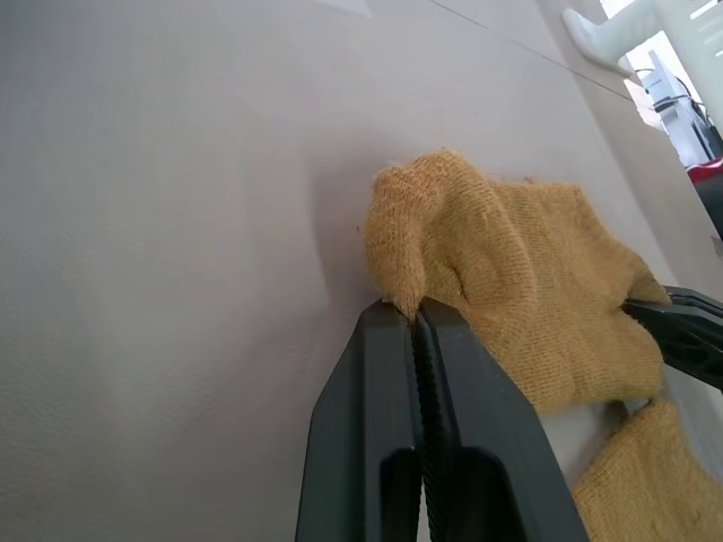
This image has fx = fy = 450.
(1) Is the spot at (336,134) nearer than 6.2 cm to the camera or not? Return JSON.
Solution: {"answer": false}
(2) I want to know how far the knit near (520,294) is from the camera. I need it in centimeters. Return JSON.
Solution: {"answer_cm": 11.0}
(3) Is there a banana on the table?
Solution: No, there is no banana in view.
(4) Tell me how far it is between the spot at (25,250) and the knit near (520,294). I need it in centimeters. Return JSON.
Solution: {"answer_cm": 10.1}
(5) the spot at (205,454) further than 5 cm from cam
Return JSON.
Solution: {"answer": true}
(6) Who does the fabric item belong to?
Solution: Can't tell from the photo.
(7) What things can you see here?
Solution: I can see mustard-colored knitted fabric, two dark grippers, a pale surface, and some white and dark equipment in the background.
